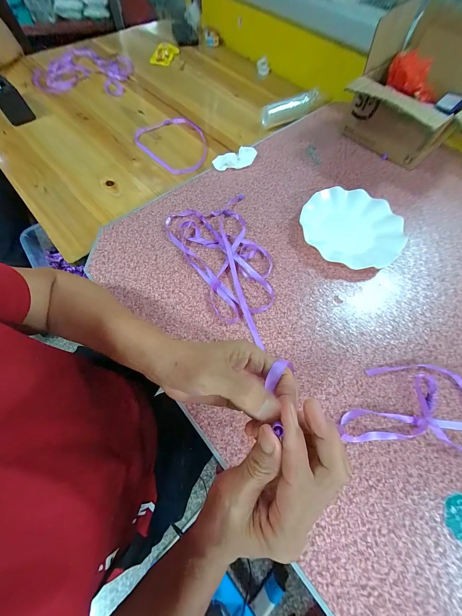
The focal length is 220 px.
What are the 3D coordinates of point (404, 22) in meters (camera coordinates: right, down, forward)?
(0.318, -0.523, 0.396)

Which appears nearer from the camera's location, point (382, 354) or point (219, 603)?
point (382, 354)

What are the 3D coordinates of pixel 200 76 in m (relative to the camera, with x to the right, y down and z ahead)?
(-0.100, -0.770, 0.717)

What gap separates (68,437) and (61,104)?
900 millimetres

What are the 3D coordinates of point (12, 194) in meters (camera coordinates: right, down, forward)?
(-1.064, -0.555, 1.054)

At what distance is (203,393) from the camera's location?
6.75 inches

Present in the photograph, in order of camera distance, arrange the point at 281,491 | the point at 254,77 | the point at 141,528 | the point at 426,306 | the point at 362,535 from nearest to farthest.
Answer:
the point at 281,491, the point at 362,535, the point at 141,528, the point at 426,306, the point at 254,77

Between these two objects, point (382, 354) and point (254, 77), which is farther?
point (254, 77)

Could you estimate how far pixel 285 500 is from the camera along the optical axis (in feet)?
0.465

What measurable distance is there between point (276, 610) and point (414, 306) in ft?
3.597

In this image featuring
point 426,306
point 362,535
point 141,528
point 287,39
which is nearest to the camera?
point 362,535

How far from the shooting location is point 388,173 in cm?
47.2

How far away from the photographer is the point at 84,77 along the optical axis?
2.304 ft

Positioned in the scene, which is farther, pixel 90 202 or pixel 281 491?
pixel 90 202

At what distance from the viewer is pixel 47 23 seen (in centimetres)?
140.1

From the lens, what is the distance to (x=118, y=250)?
0.399 metres

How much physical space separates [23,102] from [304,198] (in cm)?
77.5

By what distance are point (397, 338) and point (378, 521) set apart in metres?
0.236

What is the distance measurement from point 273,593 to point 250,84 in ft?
5.550

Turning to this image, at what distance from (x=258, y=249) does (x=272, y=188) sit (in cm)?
16.3

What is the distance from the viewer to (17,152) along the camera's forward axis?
0.541 m

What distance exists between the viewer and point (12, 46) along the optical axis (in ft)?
2.365

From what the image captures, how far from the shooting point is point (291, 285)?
0.373 m
